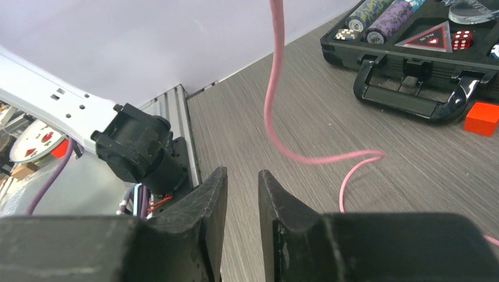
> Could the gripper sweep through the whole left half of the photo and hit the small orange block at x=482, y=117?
no
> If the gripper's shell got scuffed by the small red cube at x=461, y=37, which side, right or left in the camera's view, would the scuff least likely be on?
left
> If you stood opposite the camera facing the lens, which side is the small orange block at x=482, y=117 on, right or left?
left
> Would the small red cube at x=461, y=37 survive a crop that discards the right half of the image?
no
